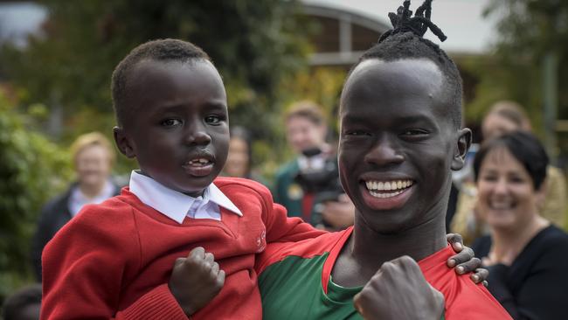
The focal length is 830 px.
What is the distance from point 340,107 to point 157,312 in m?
0.77

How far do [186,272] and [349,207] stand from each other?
3.14 m

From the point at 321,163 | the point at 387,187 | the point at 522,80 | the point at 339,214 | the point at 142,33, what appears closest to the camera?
the point at 387,187

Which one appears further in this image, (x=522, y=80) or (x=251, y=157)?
(x=522, y=80)

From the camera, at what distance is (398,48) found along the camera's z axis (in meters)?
2.30

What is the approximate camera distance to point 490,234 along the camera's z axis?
501cm

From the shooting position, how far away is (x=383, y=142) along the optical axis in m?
2.17

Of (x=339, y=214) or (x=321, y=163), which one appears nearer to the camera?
(x=339, y=214)

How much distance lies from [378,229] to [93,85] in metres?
10.4

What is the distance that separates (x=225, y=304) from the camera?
2467mm

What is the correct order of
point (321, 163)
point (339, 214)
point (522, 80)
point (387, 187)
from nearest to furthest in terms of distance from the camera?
point (387, 187), point (339, 214), point (321, 163), point (522, 80)

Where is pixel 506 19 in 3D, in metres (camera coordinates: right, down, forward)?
(4.03, -2.54, 15.08)

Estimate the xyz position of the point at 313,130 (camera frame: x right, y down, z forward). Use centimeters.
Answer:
(27, -27, 770)

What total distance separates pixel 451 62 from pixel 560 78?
560 inches

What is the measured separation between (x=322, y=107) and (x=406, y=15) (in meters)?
12.6

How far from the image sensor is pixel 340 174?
91.4 inches

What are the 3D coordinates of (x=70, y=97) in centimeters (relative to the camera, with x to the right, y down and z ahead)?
(-336, -98, 1308)

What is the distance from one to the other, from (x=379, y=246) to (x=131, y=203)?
758mm

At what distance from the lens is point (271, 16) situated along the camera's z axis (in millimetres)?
12289

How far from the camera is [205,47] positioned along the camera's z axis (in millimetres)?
11578

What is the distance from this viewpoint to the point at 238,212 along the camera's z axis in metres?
2.69

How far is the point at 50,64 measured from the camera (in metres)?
14.1

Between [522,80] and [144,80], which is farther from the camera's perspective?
[522,80]
